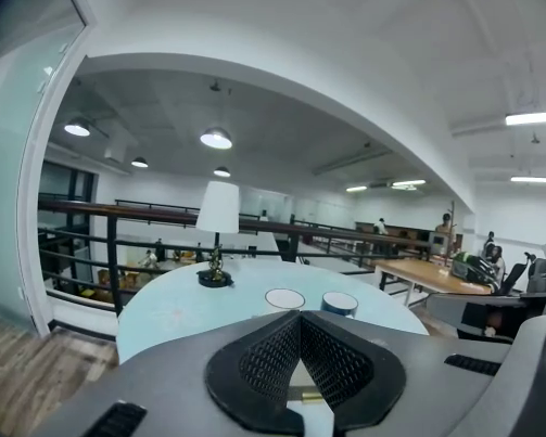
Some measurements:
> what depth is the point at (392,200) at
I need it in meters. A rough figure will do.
5.30 meters
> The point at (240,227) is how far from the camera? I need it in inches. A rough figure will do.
44 inches
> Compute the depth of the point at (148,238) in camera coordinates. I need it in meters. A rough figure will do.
5.06 meters
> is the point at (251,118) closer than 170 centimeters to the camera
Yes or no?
no
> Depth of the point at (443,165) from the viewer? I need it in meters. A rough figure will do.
1.91 meters
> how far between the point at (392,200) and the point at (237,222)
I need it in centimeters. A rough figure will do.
664 centimeters
